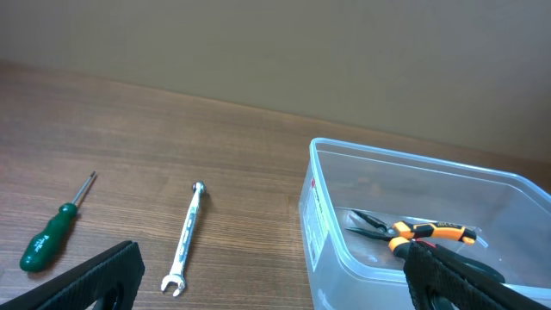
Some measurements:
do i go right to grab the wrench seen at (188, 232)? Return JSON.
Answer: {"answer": false}
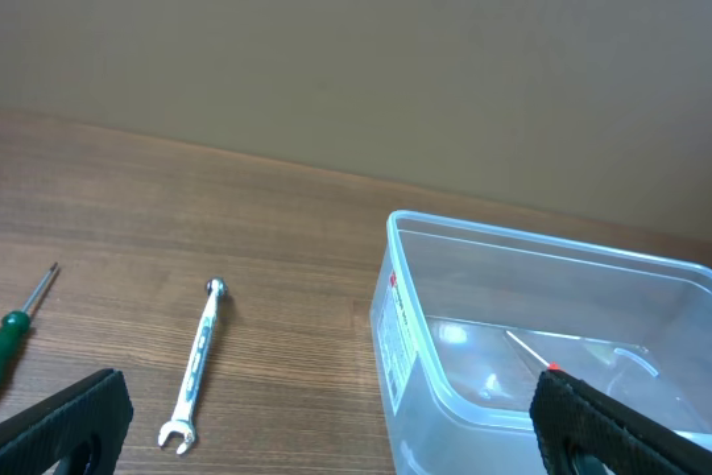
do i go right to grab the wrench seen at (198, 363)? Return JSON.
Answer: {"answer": false}
